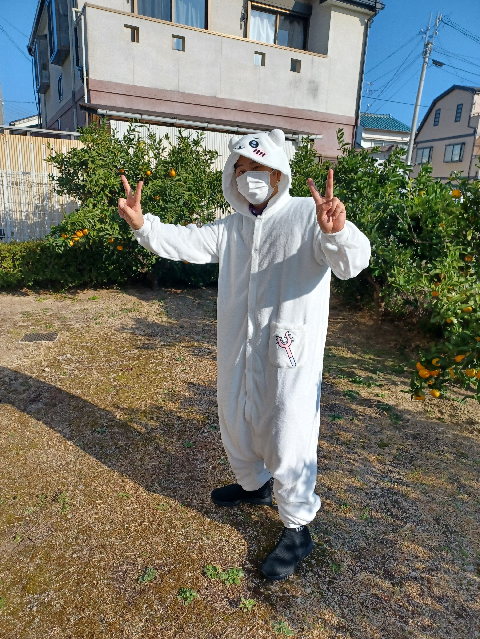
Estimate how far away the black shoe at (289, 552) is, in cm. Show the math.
Opposite edges: (306, 525), (271, 580)
Physical size parallel to the image plane ~ 27.3 cm
Apparent size = sqrt((306 - 271)**2 + (580 - 525)**2) = 65 px
Focal length ~ 460 px
Depth = focal length * physical size / apparent size = 460 * 27.3 / 65 = 193.2 cm
